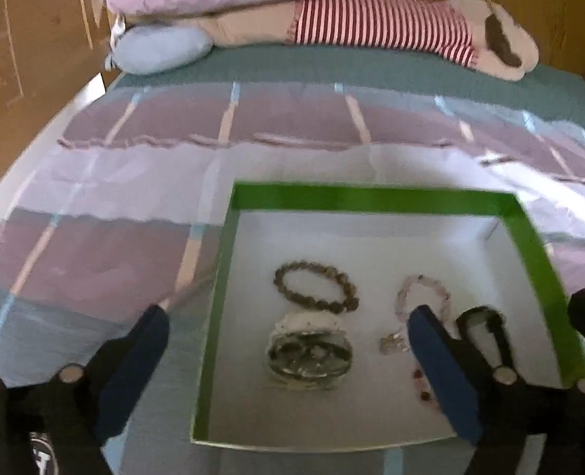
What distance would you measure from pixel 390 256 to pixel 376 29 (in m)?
0.721

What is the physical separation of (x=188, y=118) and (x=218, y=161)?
0.469 feet

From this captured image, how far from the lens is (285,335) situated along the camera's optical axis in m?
0.230

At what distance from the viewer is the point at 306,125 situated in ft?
1.535

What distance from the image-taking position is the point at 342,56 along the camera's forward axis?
0.697m

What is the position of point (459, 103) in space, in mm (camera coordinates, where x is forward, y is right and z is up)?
(541, 330, 259)

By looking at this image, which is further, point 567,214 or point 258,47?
point 258,47

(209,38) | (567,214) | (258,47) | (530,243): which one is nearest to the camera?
(530,243)

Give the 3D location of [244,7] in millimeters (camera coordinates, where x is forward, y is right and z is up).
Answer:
(649, -117, 563)

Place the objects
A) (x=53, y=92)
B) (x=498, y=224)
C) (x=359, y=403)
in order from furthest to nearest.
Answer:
(x=53, y=92) > (x=498, y=224) > (x=359, y=403)

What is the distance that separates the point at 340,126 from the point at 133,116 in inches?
14.04

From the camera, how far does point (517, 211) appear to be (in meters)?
0.265

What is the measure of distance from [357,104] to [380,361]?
42.5cm

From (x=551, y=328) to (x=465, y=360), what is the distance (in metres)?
0.218

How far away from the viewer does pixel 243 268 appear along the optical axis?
282mm

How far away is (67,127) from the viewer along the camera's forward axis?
1.559ft

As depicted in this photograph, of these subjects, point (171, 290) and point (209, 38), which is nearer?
point (171, 290)

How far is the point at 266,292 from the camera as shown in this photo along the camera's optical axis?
0.932ft

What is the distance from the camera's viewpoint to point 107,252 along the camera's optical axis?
30.8 cm

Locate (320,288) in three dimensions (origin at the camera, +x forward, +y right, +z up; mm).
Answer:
(288, 25, -45)

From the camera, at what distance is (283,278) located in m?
0.294

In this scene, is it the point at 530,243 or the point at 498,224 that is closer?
the point at 530,243

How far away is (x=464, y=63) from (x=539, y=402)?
3.076 ft
